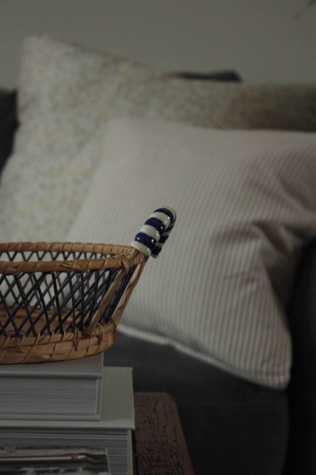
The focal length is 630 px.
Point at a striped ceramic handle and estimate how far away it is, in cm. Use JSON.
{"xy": [155, 232], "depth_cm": 65.4}
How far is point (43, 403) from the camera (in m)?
0.63
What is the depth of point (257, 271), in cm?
91.1
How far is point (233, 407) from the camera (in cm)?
86.5
